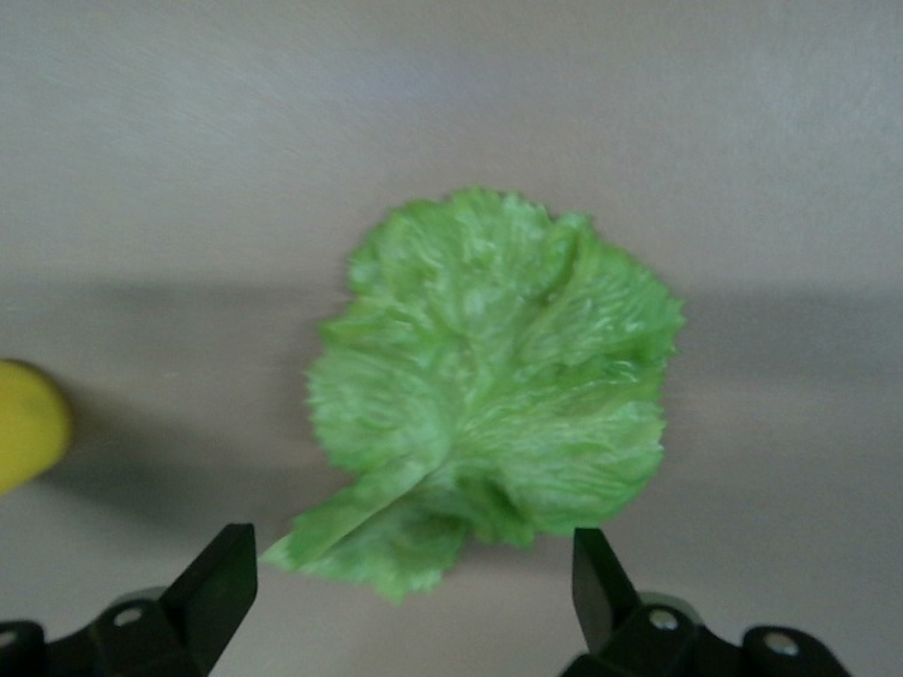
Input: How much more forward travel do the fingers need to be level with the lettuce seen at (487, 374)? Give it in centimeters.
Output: 2.2 centimeters forward.
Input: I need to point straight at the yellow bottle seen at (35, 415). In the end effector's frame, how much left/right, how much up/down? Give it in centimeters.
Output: Move 13.6 centimeters left and 3.0 centimeters up.
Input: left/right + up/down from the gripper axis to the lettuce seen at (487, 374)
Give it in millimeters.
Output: Go 22 millimeters right and 46 millimeters up.
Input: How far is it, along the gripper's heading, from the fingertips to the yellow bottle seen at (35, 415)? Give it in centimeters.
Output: Approx. 3.1 centimeters.
